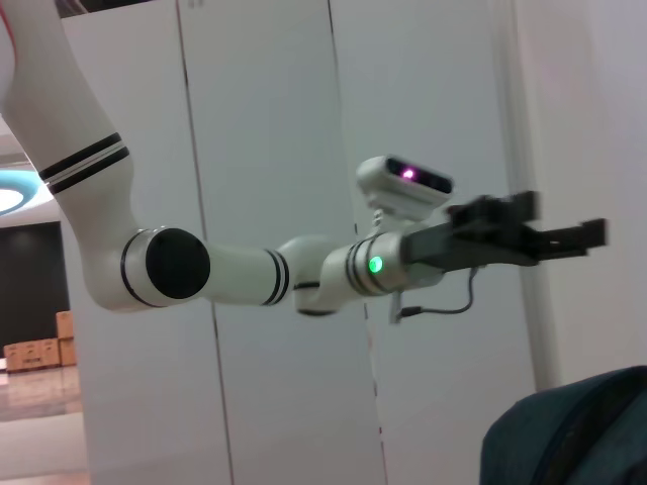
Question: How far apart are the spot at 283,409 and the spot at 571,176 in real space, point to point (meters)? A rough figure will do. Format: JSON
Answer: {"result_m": 0.90}

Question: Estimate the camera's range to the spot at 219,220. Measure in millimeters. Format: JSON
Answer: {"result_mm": 1574}

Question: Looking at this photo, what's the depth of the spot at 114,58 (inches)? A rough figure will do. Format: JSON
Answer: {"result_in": 63}

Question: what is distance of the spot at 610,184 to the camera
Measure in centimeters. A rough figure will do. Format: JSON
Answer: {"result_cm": 102}

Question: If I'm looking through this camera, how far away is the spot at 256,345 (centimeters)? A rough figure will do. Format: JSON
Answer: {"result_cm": 158}

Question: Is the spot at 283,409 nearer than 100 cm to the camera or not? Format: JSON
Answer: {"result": false}

